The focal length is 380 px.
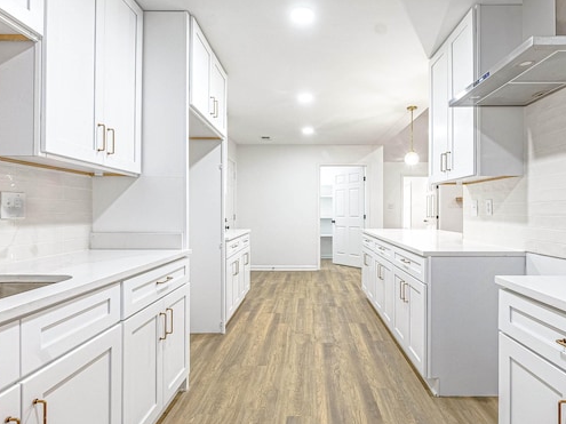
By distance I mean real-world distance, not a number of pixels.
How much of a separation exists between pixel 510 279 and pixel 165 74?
2.23 m

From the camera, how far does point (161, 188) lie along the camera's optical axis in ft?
8.02

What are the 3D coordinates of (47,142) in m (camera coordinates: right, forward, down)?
(-0.93, 1.60, -0.28)

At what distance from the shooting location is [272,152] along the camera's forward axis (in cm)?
729

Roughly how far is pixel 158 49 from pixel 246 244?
2.78m

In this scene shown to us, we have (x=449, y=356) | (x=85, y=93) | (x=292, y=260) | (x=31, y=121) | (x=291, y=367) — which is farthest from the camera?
(x=292, y=260)

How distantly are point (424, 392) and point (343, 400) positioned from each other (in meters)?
0.53

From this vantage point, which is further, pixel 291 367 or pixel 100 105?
pixel 291 367

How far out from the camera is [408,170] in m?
7.66

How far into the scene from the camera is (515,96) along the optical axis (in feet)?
6.87

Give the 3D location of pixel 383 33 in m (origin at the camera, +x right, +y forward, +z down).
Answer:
(0.74, 2.73, -1.31)

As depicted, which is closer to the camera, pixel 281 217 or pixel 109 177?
pixel 109 177

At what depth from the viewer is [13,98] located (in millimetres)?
1573

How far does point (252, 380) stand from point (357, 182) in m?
5.27

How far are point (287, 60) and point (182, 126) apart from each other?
52.7 inches

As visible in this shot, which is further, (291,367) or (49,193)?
(291,367)

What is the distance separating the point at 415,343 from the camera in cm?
256

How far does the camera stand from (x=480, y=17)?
2.26 meters

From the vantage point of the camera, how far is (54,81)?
5.35 ft

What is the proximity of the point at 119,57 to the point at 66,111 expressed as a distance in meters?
0.63

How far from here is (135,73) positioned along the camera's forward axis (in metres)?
2.37

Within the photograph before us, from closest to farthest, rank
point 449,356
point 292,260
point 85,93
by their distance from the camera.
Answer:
point 85,93 → point 449,356 → point 292,260

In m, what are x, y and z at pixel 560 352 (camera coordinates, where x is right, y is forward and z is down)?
(0.83, 1.09, 0.42)
